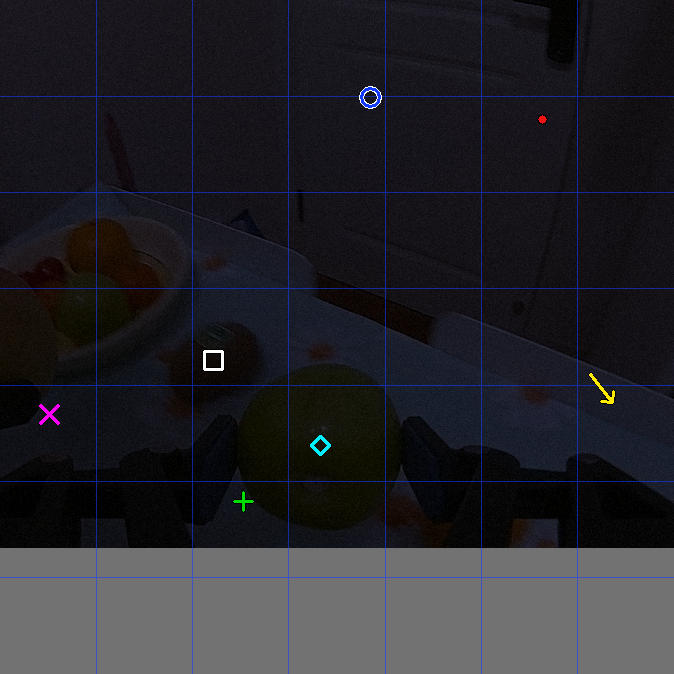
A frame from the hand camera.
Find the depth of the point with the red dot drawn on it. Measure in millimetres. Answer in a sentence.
The camera's distance to the point with the red dot drawn on it comes out to 1031 mm.
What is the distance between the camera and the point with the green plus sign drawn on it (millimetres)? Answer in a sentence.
The z-distance from the camera to the point with the green plus sign drawn on it is 257 mm.
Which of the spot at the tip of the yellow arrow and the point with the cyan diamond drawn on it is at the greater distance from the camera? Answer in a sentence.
Looking at the spot at the tip of the yellow arrow and the point with the cyan diamond drawn on it, the one further back is the spot at the tip of the yellow arrow.
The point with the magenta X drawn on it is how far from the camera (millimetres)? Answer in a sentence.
The camera is separated from the point with the magenta X drawn on it by 299 mm.
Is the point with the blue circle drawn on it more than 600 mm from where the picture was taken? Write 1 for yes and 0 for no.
1
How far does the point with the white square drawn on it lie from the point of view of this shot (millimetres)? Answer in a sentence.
The scene depth at the point with the white square drawn on it is 304 mm.
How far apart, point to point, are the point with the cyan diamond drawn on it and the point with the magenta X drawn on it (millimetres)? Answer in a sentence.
Measured in 3D, the distance from the point with the cyan diamond drawn on it to the point with the magenta X drawn on it is 275 mm.
